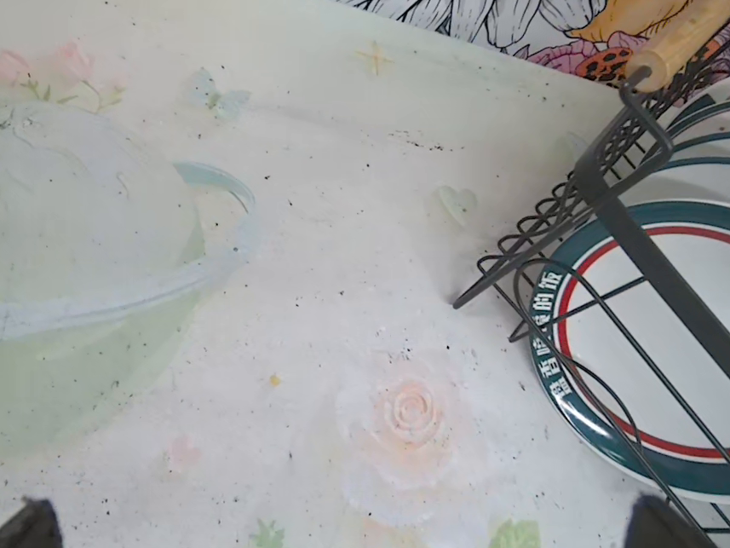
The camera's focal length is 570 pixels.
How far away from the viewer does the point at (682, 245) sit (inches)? Roughly 13.0 in from the viewpoint.
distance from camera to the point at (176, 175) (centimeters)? It's about 35.9 cm away.
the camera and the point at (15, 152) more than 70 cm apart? Nope.
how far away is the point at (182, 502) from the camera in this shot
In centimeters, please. That's 29.7 cm.
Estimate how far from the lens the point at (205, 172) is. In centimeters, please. About 36.8 cm.
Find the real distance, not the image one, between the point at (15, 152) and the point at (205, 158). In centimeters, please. approx 10.9 cm
